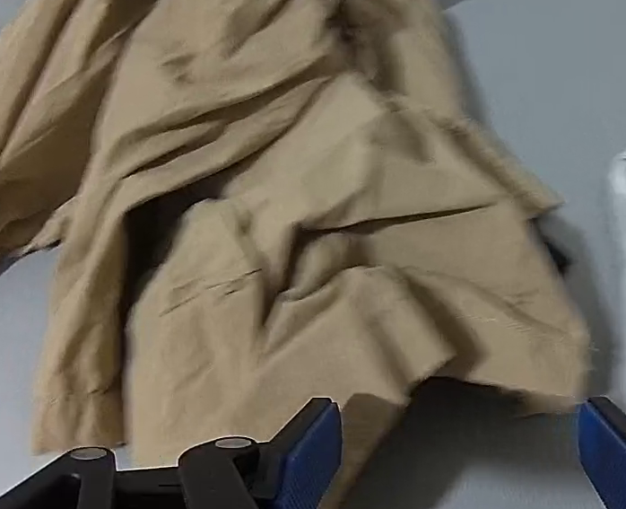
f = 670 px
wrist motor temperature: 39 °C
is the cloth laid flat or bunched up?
Bunched up and wrinkled

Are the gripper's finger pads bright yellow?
No, the finger pads are blue.

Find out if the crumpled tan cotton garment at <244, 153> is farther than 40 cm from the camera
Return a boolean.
false

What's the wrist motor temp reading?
39 °C

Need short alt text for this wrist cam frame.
Gripper over rumpled tan fabric

